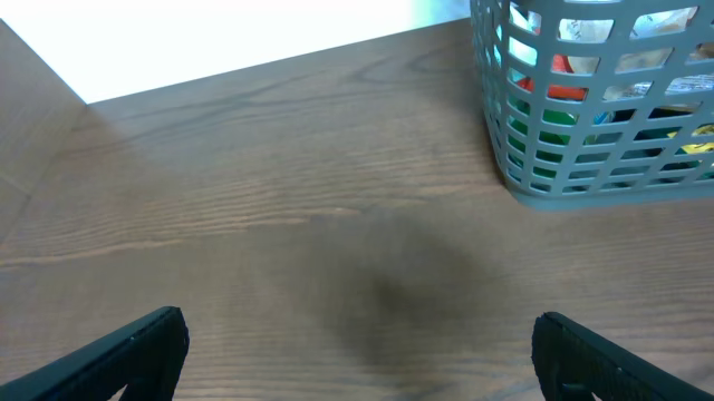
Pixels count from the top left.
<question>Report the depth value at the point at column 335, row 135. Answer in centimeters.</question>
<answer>about 49.2 centimeters</answer>
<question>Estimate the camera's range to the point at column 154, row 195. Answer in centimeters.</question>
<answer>about 49.8 centimeters</answer>
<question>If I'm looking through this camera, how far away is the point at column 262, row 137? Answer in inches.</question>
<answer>about 20.5 inches</answer>
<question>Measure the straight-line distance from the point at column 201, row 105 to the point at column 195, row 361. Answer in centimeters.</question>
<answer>about 42.1 centimeters</answer>
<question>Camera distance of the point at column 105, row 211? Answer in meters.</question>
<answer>about 0.500 meters</answer>
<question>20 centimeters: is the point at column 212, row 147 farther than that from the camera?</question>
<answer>yes</answer>
